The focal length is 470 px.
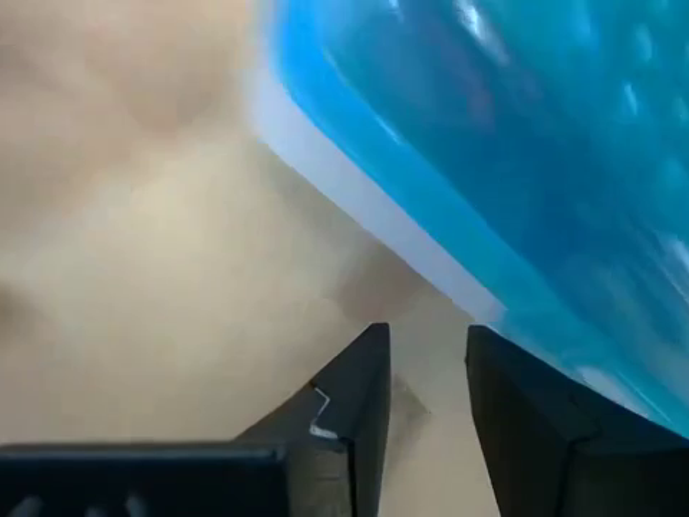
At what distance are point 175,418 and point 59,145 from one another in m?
0.064

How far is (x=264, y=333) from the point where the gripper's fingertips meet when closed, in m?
0.041

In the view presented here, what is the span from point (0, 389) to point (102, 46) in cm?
7.9

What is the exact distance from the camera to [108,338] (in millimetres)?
103

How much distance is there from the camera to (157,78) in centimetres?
12.0

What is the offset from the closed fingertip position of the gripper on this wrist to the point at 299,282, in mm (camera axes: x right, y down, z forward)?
(-32, -14, 17)

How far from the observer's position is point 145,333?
0.348 feet

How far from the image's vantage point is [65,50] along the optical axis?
0.111 metres

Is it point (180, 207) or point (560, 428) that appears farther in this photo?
point (180, 207)

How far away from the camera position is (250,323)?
0.117m

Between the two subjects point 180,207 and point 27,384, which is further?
point 180,207

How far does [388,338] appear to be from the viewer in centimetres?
9.7

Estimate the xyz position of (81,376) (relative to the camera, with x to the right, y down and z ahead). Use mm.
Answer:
(-53, 24, 99)

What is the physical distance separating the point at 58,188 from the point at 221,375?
0.053 metres

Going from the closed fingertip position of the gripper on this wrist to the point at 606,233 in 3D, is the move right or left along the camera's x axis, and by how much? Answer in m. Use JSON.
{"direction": "right", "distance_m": 0.036}

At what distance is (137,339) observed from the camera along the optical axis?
10.5 cm

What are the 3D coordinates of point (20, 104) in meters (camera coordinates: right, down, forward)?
(-0.068, -0.033, 0.104)

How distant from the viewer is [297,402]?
6.9cm

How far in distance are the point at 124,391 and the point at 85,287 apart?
0.023m

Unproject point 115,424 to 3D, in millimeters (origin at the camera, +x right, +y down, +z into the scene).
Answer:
(-47, 34, 100)

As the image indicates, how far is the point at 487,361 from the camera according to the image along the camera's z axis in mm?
86

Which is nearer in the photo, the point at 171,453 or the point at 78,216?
the point at 171,453

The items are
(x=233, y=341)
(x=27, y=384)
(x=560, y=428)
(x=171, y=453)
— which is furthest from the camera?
(x=233, y=341)

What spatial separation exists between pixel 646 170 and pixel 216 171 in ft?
0.337

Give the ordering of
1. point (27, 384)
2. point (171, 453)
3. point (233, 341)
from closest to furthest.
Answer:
point (171, 453), point (27, 384), point (233, 341)
